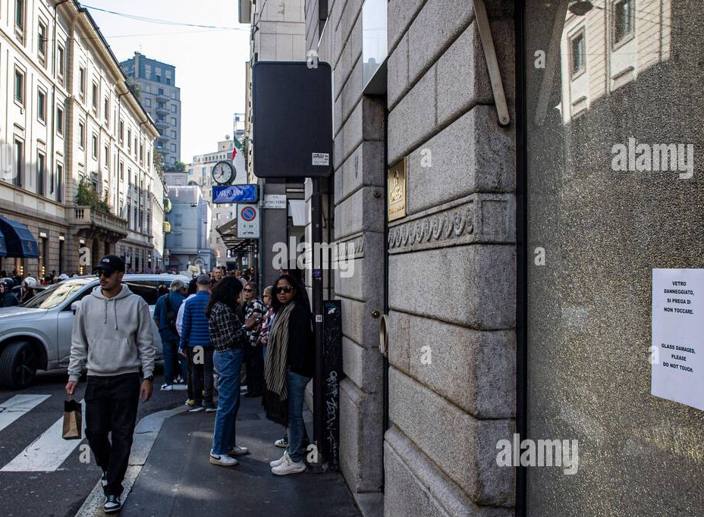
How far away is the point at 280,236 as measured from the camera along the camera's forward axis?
731 inches

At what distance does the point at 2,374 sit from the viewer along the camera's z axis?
32.8 ft

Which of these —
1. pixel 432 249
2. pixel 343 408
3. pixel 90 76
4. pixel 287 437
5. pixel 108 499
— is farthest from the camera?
pixel 90 76

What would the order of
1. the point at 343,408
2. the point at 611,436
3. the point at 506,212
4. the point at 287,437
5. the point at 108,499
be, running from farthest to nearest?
the point at 287,437 > the point at 343,408 > the point at 108,499 > the point at 506,212 > the point at 611,436

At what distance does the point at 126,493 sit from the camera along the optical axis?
522 cm

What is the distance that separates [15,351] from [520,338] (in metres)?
9.87

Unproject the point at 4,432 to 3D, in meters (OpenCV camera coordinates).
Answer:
(-4.28, 2.14, 7.28)

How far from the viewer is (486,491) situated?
275 centimetres

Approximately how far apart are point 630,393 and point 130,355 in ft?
13.0

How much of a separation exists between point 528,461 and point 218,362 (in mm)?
4051

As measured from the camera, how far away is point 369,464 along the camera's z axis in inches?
199

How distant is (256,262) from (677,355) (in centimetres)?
2006

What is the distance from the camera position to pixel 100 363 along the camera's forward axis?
4.88 metres

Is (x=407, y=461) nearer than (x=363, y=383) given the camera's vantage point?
Yes

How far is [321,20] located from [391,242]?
17.2 feet

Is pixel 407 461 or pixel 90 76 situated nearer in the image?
pixel 407 461

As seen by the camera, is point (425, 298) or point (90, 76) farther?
point (90, 76)

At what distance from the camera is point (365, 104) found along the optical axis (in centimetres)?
530

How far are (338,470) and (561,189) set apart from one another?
4175 mm

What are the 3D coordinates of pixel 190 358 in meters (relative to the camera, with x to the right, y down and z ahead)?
(-2.38, 1.47, 8.89)

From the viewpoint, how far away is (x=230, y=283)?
636 cm

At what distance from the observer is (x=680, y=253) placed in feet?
6.35

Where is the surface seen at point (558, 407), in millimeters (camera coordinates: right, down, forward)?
(861, 625, 2619)
